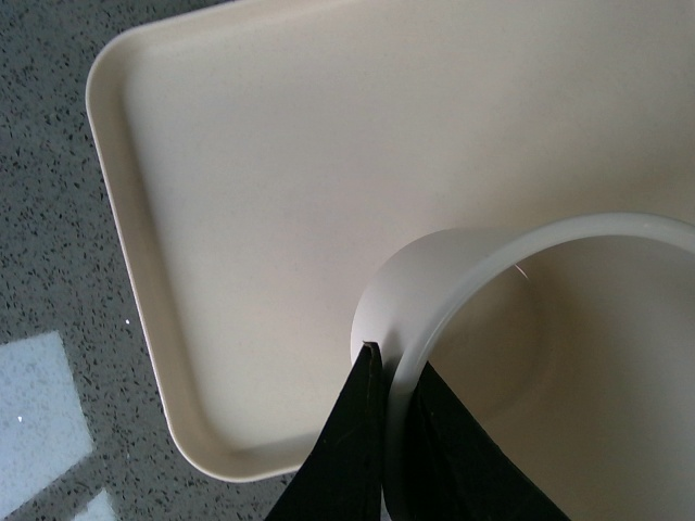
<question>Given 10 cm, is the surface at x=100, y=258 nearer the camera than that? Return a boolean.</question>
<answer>False</answer>
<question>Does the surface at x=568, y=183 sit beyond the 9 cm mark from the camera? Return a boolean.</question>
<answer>True</answer>
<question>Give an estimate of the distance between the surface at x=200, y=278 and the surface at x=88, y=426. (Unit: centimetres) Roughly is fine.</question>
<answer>9 cm.</answer>
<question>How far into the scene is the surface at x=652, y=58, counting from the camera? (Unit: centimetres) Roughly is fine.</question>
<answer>21 cm.</answer>
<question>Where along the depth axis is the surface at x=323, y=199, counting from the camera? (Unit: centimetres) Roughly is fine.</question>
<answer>21 cm.</answer>
